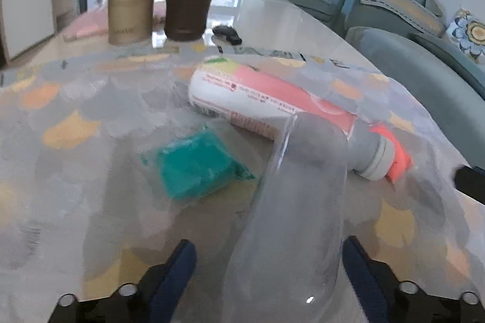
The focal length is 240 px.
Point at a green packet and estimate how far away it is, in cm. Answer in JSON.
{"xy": [194, 164], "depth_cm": 13.0}
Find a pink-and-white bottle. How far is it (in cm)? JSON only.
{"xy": [270, 99], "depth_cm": 15.9}
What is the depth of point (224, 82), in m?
0.157
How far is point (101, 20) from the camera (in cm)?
28.5
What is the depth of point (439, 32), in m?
0.886
